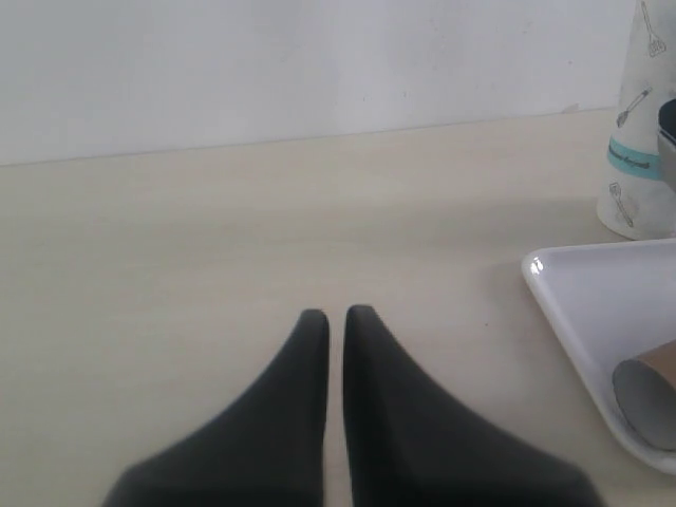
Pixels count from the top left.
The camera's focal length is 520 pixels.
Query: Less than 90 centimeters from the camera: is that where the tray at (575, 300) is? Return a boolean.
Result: True
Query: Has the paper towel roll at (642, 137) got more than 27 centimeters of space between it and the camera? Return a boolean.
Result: True
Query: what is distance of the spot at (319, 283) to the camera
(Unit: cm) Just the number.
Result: 40.7
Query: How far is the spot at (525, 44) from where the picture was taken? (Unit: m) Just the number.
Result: 0.614
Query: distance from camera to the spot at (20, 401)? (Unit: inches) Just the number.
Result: 12.8
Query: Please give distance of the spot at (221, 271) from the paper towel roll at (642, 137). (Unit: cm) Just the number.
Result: 34.7
